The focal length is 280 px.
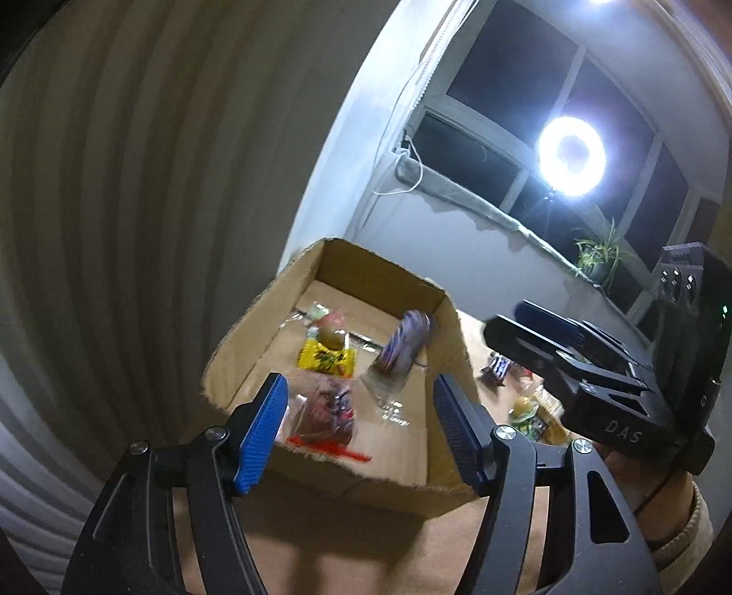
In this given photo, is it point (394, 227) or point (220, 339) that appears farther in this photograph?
point (394, 227)

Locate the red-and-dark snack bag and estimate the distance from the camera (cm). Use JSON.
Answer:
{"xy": [325, 412], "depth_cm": 15.9}

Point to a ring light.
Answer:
(572,156)

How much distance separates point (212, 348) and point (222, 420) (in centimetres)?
17.7

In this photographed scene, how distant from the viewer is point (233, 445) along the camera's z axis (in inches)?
2.75

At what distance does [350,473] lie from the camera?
109mm

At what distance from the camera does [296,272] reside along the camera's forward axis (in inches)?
9.68

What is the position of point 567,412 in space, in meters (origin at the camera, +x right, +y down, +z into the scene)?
(0.085, 0.044, 0.086)

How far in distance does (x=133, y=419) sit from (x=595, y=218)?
180.5cm

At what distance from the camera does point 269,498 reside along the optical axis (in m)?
0.13

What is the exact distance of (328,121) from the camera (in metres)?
0.14

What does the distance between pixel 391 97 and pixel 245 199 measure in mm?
317

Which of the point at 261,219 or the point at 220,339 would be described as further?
the point at 220,339

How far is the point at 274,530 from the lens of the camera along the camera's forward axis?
115 millimetres

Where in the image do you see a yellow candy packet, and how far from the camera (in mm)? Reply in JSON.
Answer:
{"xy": [326, 359], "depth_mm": 232}

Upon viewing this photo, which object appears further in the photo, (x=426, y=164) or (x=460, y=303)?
(x=426, y=164)

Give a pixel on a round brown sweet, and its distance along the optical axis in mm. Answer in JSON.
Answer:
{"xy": [332, 337], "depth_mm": 250}

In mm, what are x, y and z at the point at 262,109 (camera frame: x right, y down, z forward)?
(-65, -129, 145)

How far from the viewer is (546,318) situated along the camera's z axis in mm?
174

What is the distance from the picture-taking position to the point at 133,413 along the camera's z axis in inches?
10.28

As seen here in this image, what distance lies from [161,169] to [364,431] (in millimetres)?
265

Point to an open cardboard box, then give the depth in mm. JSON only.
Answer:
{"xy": [453, 330], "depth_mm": 279}
